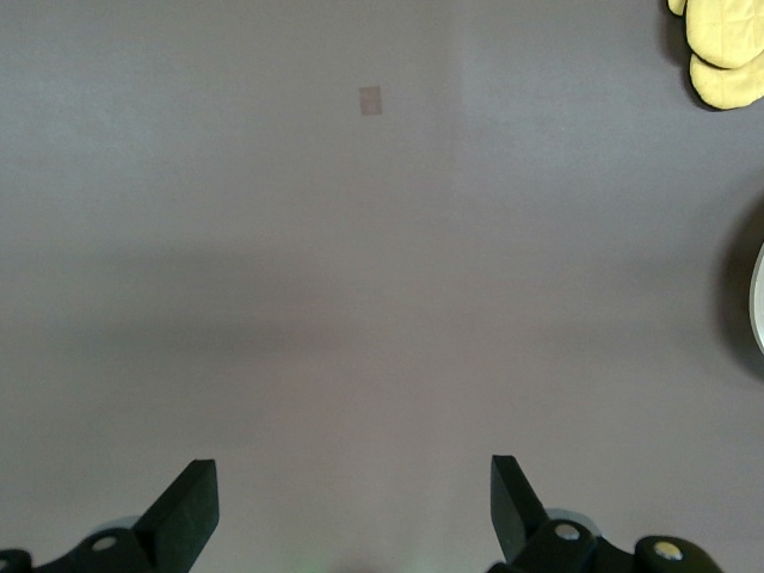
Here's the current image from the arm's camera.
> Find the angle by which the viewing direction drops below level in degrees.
77
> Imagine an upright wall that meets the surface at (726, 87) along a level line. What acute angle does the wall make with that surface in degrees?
86
